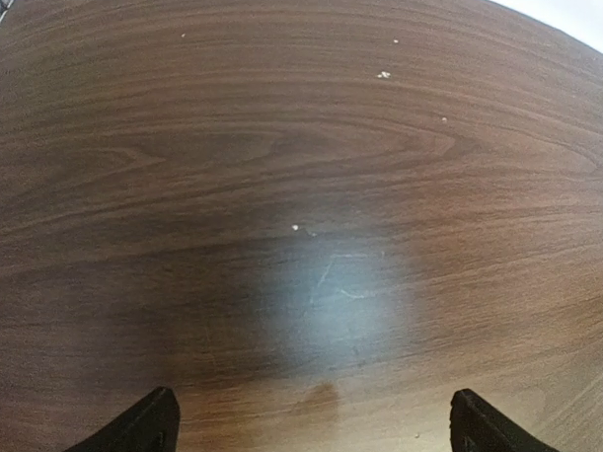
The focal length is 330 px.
more distant of the spot at pixel (405,157) / the spot at pixel (184,359) - The spot at pixel (405,157).
camera proximity the spot at pixel (472,54) vs the spot at pixel (28,225) - The spot at pixel (28,225).
depth to the spot at pixel (414,8) - 0.269 meters.
the spot at pixel (147,138) observed depth - 0.183 meters.
distance the spot at pixel (147,138) to the spot at pixel (472,54) - 0.291 meters.
